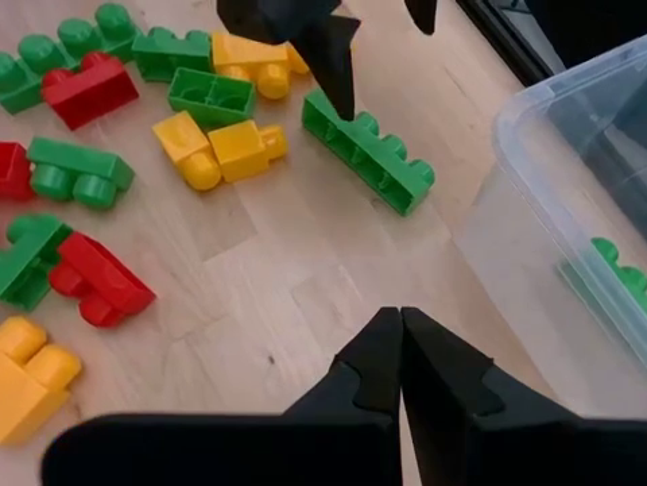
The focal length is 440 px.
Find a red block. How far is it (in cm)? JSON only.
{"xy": [84, 95], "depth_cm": 34.4}
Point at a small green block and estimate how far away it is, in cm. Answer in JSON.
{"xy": [12, 269], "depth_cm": 28.5}
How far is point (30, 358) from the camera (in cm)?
28.2
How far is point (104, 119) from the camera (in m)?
0.367
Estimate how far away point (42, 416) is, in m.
0.274
